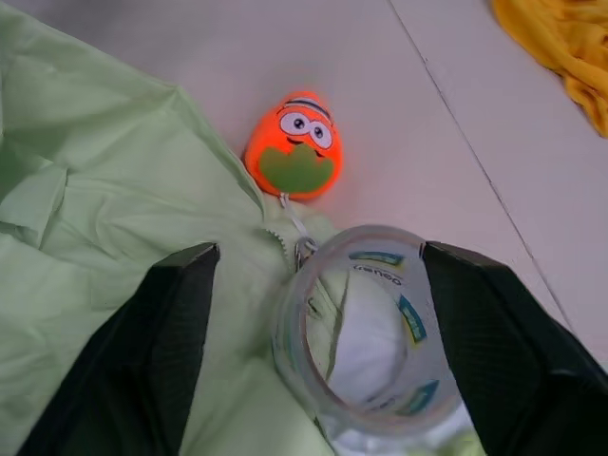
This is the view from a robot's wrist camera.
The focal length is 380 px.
The distance from the camera to the point at (438, 104) is 35.4 cm.
The point at (454, 125) is at a depth of 34.1 cm.
Of the two, the point at (549, 334) and the point at (295, 302), the farther is the point at (295, 302).
